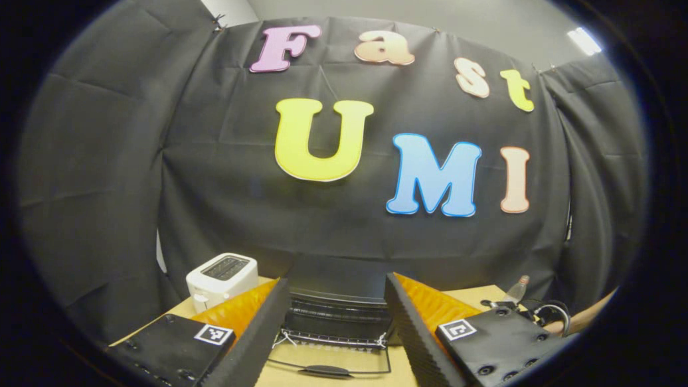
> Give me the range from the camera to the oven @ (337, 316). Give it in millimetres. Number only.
456
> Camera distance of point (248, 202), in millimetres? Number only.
719
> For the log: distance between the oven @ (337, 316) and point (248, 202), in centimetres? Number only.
52.9
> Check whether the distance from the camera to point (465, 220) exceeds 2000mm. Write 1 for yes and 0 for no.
0
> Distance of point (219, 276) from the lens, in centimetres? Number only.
44.3
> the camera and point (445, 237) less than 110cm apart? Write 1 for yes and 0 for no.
1
